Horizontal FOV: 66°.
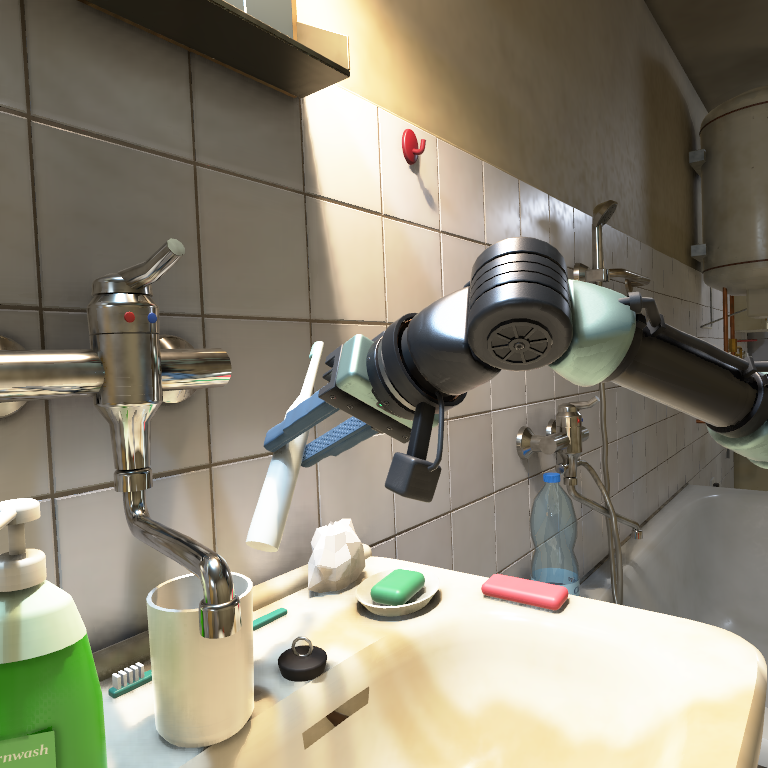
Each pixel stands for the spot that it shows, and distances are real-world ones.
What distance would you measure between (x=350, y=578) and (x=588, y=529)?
1.00 m

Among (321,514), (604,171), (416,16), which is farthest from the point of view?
(604,171)

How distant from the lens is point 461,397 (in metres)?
0.39

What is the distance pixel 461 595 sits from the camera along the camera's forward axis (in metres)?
0.62

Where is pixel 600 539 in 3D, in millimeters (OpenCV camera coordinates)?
(574, 413, 1553)

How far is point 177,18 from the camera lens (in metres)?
0.52

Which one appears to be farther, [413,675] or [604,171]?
[604,171]

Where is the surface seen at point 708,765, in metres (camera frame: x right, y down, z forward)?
(0.195, 0.229, 0.351)

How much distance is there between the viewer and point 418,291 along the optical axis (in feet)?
2.93

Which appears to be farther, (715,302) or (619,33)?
(715,302)

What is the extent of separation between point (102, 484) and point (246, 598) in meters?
0.19

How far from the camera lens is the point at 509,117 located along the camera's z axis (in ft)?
3.82

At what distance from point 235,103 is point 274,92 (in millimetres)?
64

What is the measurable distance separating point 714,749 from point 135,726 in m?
0.39

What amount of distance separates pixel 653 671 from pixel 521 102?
3.591 ft

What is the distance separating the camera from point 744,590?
2070 millimetres

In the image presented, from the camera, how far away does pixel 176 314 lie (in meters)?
0.57

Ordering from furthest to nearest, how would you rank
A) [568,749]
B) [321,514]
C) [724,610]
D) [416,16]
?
[724,610], [416,16], [321,514], [568,749]

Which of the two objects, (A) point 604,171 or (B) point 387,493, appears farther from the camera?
(A) point 604,171

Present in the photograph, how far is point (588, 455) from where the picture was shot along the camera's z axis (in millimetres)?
1487

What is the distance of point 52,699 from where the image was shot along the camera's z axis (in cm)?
32.1

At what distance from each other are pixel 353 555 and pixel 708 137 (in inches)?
102.99

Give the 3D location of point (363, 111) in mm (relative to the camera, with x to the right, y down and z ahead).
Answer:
(-28, -369, 793)
